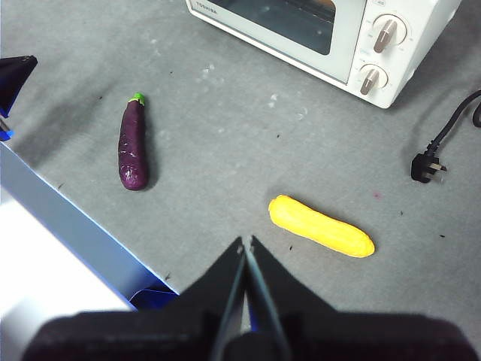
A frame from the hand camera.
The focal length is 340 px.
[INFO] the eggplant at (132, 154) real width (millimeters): 34
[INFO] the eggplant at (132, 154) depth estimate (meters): 0.466
